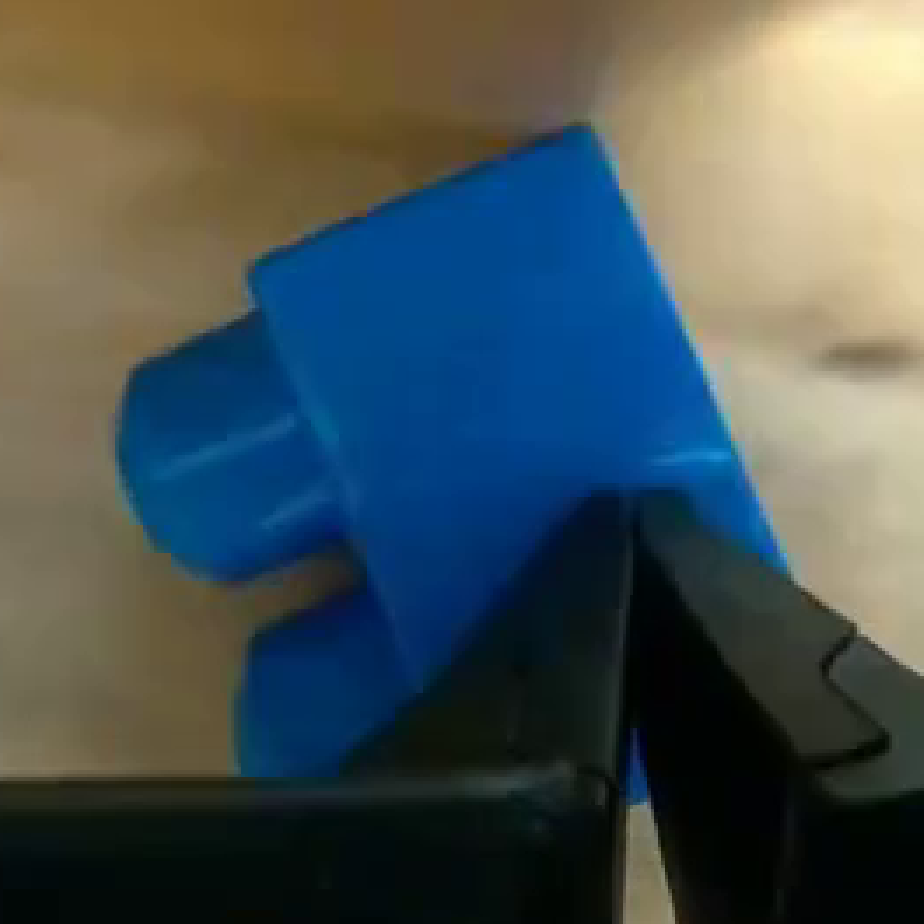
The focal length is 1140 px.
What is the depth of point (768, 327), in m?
0.144
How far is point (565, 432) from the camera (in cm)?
10.8
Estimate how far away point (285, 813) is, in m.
0.035
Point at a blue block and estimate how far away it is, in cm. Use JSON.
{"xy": [456, 383], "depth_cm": 10.9}
